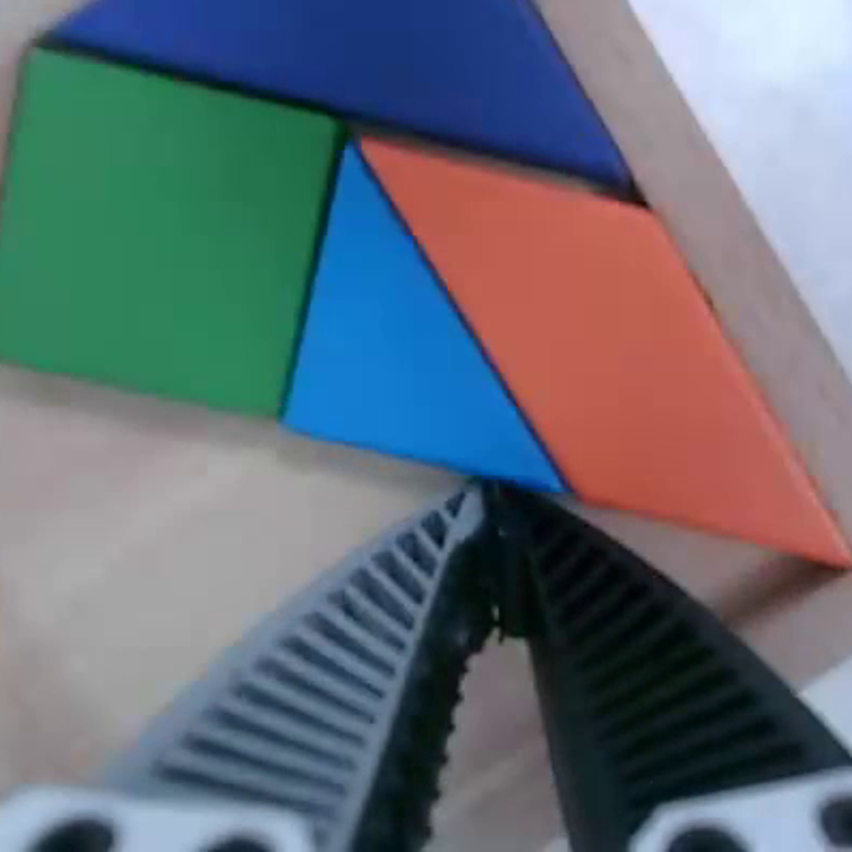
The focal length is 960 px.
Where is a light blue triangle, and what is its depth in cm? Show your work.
Pixel: (392, 352)
Opposite edges: (284, 422), (457, 314)
Size in the image = sqrt((457 - 284)^2 + (422 - 314)^2) = 204 px
Physical size: about 2.5 cm
Distance from the camera = focal length * physical size / size in the image = 960 * 2.5 / 204 = 11.8 cm
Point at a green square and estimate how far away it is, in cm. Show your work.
Pixel: (155, 232)
Opposite edges: (2, 200), (312, 267)
Size in the image = sqrt((312 - 2)^2 + (267 - 200)^2) = 317 px
Physical size: about 3.7 cm
Distance from the camera = focal length * physical size / size in the image = 960 * 3.7 / 317 = 11.2 cm
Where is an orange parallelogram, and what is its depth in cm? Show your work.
Pixel: (594, 328)
Opposite edges: (518, 408), (702, 294)
Size in the image = sqrt((702 - 518)^2 + (408 - 294)^2) = 216 px
Physical size: about 2.6 cm
Distance from the camera = focal length * physical size / size in the image = 960 * 2.6 / 216 = 11.6 cm
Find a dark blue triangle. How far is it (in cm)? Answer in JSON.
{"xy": [371, 5], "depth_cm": 11.0}
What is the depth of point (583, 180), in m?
0.115
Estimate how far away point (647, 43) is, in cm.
11.4
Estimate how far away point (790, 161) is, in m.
0.123
